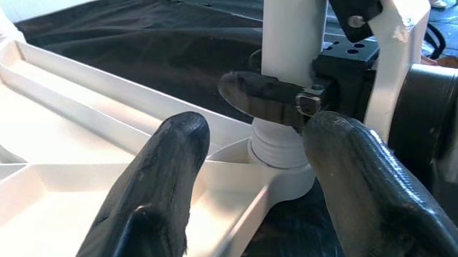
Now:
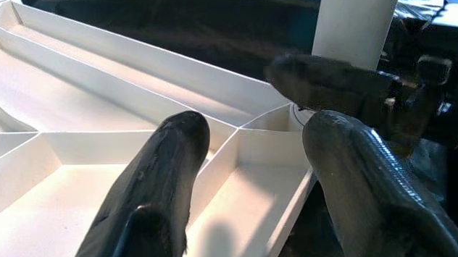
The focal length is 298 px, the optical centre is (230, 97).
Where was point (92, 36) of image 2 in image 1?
[85, 73]
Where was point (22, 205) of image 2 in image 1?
[10, 228]
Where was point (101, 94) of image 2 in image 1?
[89, 127]
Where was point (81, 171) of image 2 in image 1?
[64, 197]
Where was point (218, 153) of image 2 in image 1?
hidden
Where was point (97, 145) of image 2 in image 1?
[79, 175]
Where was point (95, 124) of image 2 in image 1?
[81, 154]
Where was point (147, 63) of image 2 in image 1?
[132, 98]
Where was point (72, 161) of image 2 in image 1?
[56, 189]
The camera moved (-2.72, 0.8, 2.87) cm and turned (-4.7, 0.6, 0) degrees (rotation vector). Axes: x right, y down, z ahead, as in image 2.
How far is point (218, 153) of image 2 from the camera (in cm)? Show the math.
Same point in image 1: hidden, so can't triangulate
Depth by eye ≈ 16.7 cm
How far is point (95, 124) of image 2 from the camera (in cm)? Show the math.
Same point in image 1: (81, 154)
Lens distortion: small
Corrected for the turn = (81, 154) rotated by (4.7, -0.6, 0) degrees = (79, 129)
Shift in x = 79 - 95 = -16 px
Pixels from centre = 79 - 230 = -151 px
Depth = (focal length * move right - pixels from centre * move ahead) / shift = (298 * (-2.72) - (-151) * 2.87) / (-16) = (-810.56 - (-433.37)) / (-16) = -377.19 / (-16) = 23.6 cm
